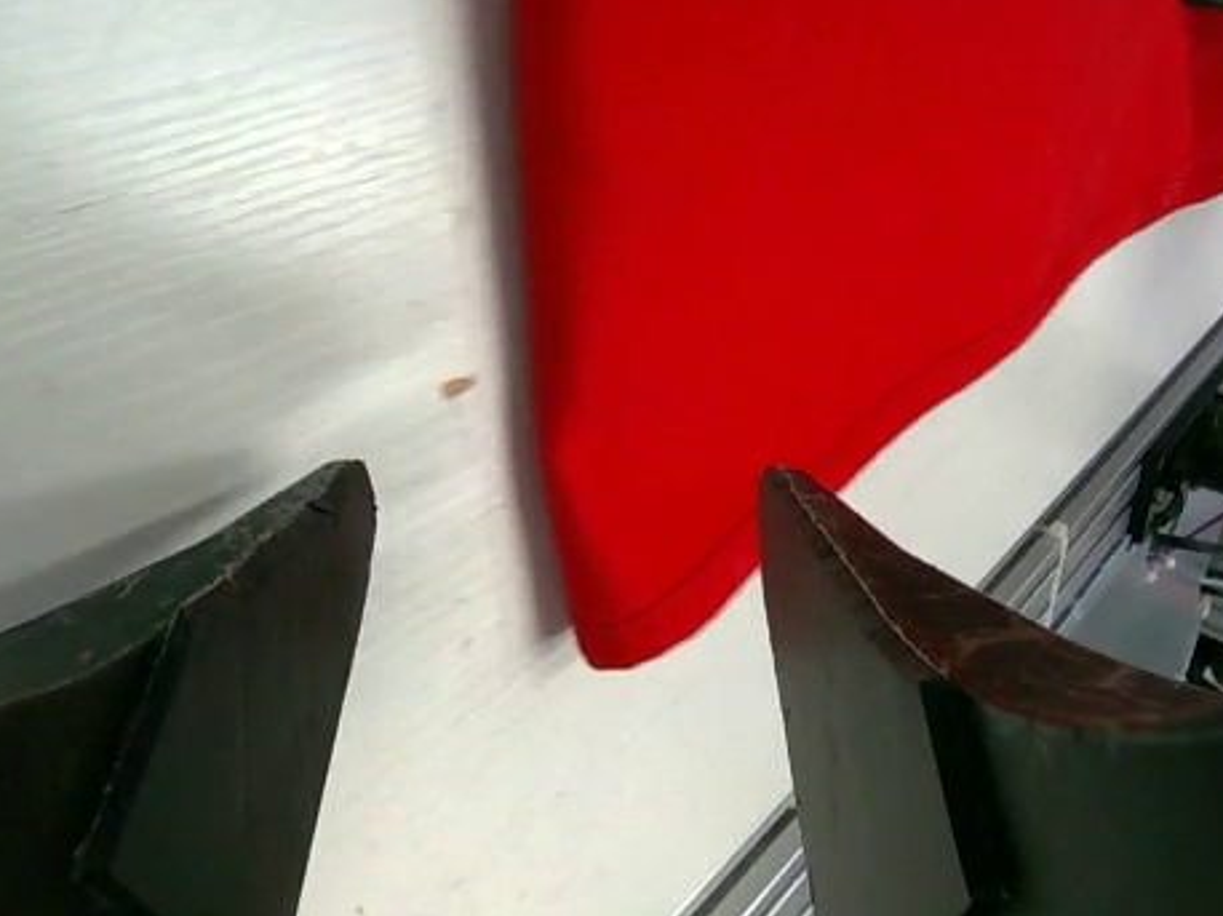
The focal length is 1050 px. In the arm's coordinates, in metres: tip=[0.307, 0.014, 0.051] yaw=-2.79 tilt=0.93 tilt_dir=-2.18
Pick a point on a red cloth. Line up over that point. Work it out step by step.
Red cloth: pixel (866, 62)
Spot straight below the gripper: (399, 414)
Offset right in the picture ~ 0.121 m
Offset up in the picture ~ 0.046 m
Picture right, in the arm's axes = (cos(yaw), sin(yaw)) = (cos(-2.79), sin(-2.79)) = (-0.939, -0.344)
Picture up, in the arm's axes = (-sin(yaw), cos(yaw)) = (0.344, -0.939)
Move = offset right * picture right + offset up * picture up = 0.121 * (-0.939, -0.344) + 0.046 * (0.344, -0.939) = (-0.098, -0.085) m
Goal = tip + move = (0.307, 0.014) + (-0.098, -0.085) = (0.209, -0.071) m
Length of the move = sqrt((-0.098)**2 + (-0.085)**2) = 0.130 m
Lined up already (within 0.02 m)? 0.130 >= 0.02, so no
